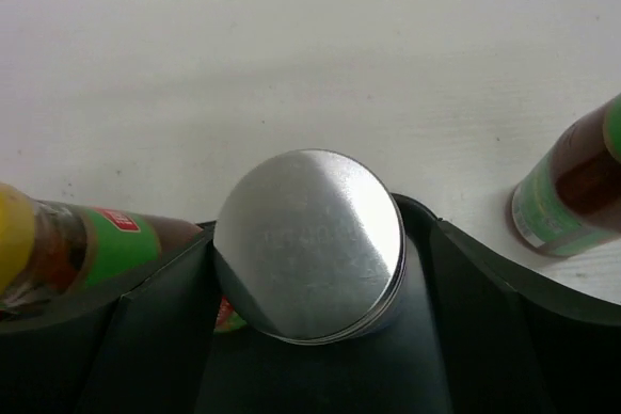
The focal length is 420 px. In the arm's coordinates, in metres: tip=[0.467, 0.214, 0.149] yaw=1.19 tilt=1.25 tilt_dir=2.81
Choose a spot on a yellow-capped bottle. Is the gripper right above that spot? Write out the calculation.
Yellow-capped bottle: at (96, 244)
Spot straight below the gripper: (329, 233)
Offset right in the image ≈ -0.064 m
Offset up in the image ≈ -0.009 m
Image right, in the arm's axes = (cos(yaw), sin(yaw)) = (cos(1.19), sin(1.19)) = (0.372, 0.928)
Image up, in the arm's axes = (-sin(yaw), cos(yaw)) = (-0.928, 0.372)
Move = offset right × image right + offset up × image up = -0.064 × (0.372, 0.928) + (-0.009) × (-0.928, 0.372) = (-0.015, -0.063) m
Target = tip + move = (0.467, 0.214) + (-0.015, -0.063) = (0.452, 0.151) m
Length of the move = √((-0.015)² + (-0.063)²) = 0.065 m
Lined up (within 0.02 m)? 0.065 ≥ 0.02, so no
